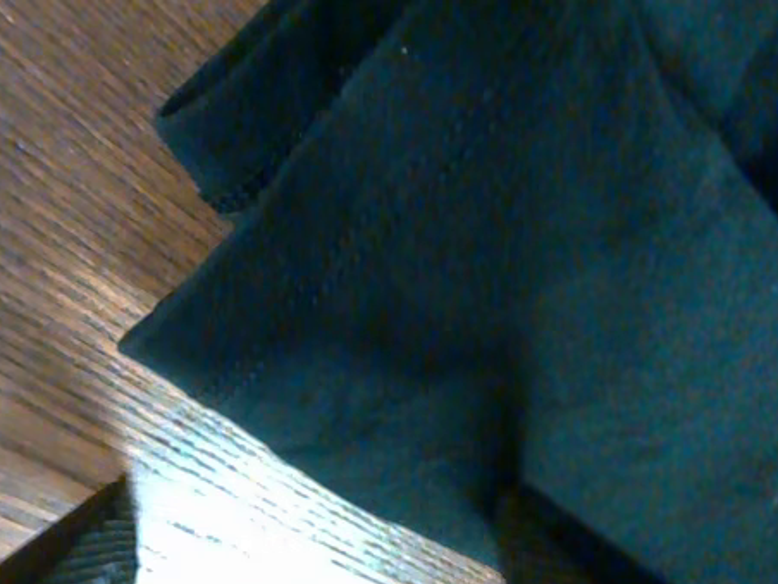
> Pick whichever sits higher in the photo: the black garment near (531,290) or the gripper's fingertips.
the black garment near (531,290)
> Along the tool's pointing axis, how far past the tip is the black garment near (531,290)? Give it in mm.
roughly 7 mm
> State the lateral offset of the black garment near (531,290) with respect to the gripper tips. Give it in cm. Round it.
right 3 cm
